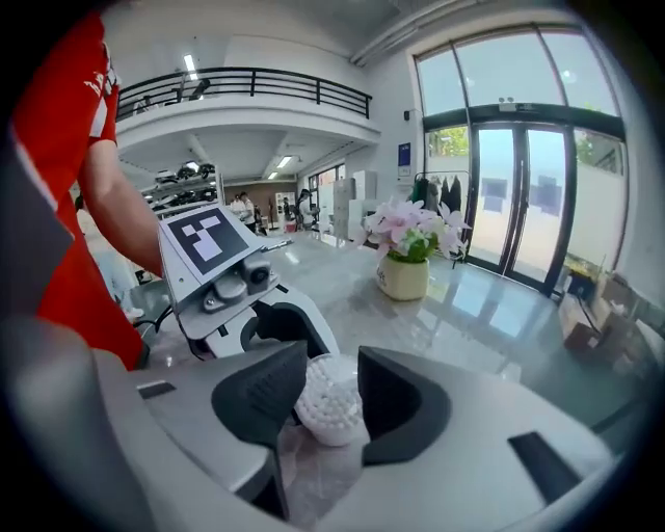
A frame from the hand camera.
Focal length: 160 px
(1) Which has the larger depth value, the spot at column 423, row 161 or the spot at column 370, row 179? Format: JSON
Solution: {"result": "spot at column 370, row 179"}
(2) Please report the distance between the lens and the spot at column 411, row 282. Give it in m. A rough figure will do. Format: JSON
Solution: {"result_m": 0.3}
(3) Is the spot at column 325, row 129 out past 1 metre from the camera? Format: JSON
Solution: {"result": true}
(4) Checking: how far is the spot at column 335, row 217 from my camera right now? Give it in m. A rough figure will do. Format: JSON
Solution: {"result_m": 4.2}
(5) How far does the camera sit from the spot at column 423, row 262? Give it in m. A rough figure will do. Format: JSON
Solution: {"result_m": 0.3}
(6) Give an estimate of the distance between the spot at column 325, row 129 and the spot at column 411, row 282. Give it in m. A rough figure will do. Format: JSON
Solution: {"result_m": 3.2}
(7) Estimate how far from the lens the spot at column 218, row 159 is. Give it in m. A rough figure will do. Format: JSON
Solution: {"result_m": 3.2}
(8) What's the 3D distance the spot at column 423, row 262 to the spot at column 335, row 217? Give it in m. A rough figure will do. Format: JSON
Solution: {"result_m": 4.1}
